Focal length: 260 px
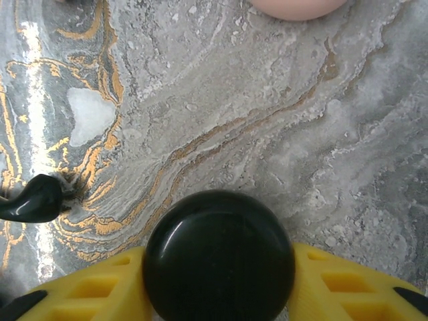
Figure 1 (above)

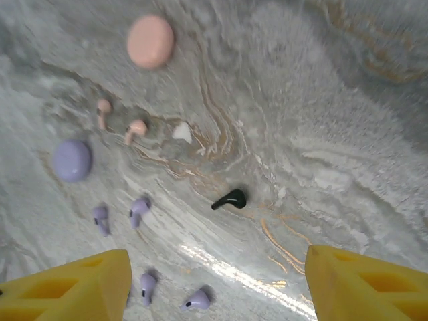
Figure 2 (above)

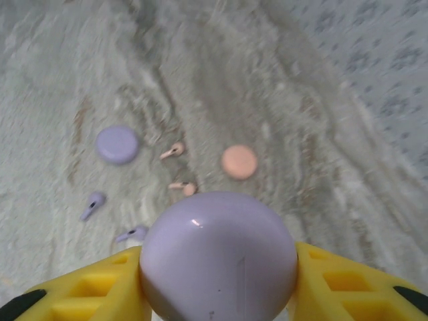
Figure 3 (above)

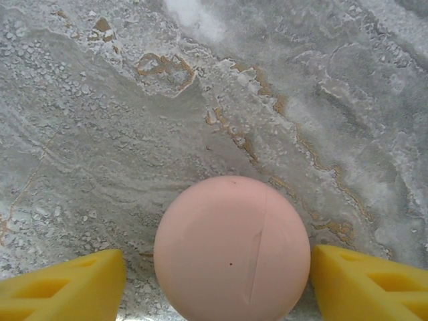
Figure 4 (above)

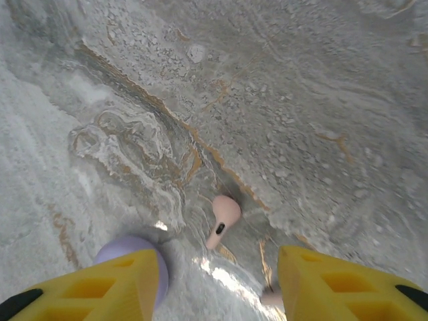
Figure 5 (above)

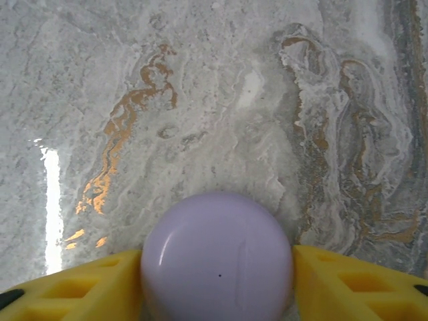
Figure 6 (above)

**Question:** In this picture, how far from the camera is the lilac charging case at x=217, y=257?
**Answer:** 7.9 cm

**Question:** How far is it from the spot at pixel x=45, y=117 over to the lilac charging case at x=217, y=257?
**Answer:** 8.3 cm

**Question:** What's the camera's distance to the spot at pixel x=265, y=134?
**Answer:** 10.5 cm

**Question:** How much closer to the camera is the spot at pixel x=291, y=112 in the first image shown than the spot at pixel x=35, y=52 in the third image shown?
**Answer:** 25.2 cm

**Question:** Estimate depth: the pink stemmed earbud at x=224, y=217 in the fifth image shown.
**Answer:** 13.6 cm

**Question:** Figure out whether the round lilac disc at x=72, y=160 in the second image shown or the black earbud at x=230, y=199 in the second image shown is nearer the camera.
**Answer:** the black earbud

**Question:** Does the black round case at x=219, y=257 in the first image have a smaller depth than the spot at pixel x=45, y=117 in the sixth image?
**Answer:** yes

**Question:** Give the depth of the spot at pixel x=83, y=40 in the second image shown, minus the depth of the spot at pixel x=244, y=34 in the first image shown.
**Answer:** 21.3 cm

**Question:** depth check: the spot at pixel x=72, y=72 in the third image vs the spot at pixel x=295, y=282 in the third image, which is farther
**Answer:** the spot at pixel x=72, y=72 in the third image

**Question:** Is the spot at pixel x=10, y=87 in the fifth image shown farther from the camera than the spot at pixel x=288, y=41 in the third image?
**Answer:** no

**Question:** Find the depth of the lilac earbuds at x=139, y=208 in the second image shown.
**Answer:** 25.3 cm

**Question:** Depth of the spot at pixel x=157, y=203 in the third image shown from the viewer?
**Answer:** 31.4 cm

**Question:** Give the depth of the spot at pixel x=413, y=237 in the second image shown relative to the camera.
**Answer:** 16.4 cm

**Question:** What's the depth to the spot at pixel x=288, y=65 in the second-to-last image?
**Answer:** 13.3 cm

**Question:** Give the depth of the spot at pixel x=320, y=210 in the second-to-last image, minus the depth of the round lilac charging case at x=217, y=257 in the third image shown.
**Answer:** 5.8 cm

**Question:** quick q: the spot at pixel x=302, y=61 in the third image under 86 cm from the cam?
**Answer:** yes

